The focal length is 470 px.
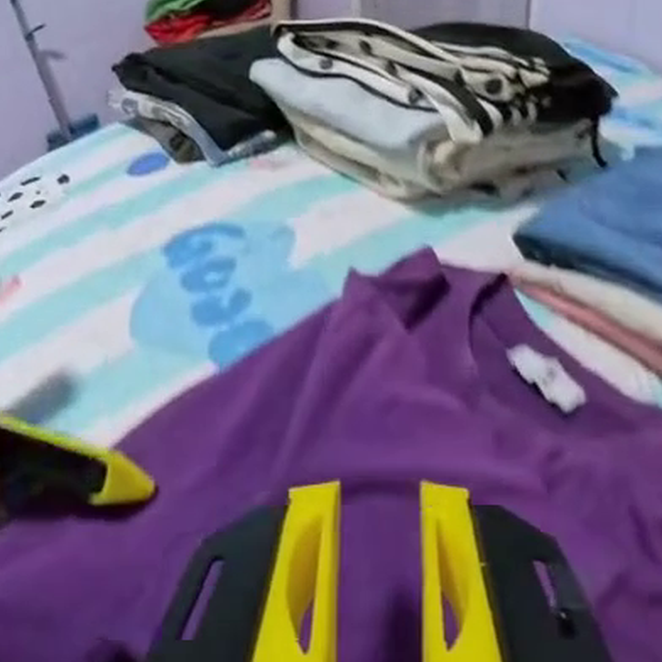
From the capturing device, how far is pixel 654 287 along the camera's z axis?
1.101 feet

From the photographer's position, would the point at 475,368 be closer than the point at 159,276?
Yes

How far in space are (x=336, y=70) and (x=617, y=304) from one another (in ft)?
1.43

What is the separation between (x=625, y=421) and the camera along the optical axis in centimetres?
31.3

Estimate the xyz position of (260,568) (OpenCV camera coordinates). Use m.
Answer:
(-0.015, 0.045, 0.084)

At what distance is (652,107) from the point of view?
0.85 metres

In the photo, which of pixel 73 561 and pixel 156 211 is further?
pixel 156 211

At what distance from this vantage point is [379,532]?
0.26m

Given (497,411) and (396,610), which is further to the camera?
(497,411)

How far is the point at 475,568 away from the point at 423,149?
0.46 m

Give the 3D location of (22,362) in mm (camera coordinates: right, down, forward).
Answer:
(-304, 10, 429)

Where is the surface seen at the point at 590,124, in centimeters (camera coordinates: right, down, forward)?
(31.0, -28.5, 54.6)

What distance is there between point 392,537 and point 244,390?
6.19 inches

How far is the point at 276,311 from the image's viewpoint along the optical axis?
0.44 m

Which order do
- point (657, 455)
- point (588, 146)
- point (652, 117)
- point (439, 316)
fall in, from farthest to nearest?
point (652, 117), point (588, 146), point (439, 316), point (657, 455)

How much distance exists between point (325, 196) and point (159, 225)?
0.20 m

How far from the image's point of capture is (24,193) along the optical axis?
71.7 centimetres

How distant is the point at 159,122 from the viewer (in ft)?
2.30

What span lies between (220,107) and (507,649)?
73.2cm

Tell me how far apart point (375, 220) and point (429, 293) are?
0.524ft

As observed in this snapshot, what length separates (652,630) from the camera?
19.5 cm

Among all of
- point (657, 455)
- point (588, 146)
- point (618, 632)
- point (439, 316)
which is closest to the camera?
point (618, 632)

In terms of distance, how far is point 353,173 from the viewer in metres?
0.58
